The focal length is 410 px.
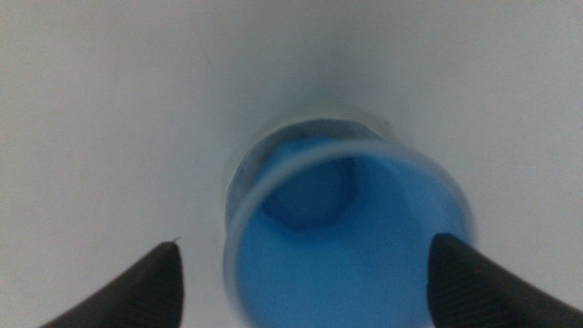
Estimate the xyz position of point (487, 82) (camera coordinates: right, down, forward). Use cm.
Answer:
(9.0, -3.9, 19.4)

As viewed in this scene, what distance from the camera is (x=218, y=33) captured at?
174 mm

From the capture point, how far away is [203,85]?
0.178 meters

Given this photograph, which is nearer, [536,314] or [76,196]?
[536,314]

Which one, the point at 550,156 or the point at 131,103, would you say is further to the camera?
the point at 550,156

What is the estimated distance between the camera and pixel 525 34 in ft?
0.625

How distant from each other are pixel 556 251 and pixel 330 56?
0.162 metres

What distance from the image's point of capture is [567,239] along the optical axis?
222 millimetres

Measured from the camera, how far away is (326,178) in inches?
7.70

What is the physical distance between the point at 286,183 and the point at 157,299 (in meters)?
0.103

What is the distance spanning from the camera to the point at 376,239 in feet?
0.633

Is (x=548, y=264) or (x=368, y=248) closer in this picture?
(x=368, y=248)

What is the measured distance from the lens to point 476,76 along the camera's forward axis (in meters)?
0.193

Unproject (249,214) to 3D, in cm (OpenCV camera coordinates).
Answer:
(-2.2, 2.3, 19.1)

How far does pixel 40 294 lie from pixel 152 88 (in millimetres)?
111

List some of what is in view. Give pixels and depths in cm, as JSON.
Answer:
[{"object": "cup", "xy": [346, 238], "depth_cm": 19.7}]

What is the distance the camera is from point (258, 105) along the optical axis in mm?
184

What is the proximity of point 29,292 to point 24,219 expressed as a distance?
3.6cm
